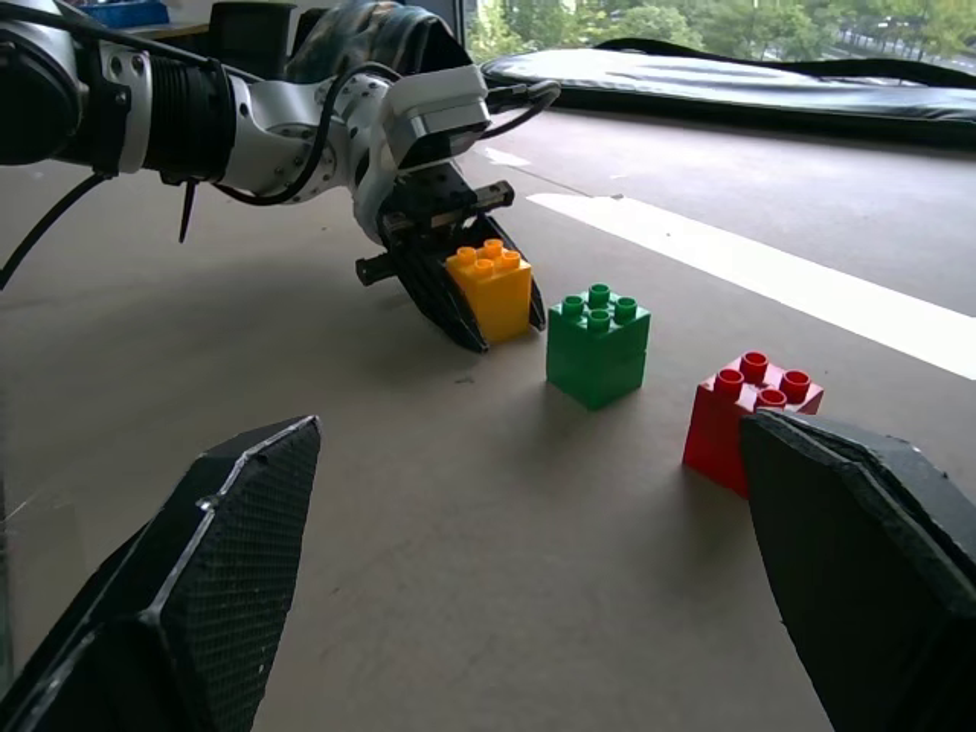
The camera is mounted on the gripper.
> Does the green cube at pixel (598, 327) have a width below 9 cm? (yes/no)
yes
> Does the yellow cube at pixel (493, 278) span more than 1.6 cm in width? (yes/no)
yes
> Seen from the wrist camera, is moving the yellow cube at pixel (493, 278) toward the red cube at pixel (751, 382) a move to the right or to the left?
right
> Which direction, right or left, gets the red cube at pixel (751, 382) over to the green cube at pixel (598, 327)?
left
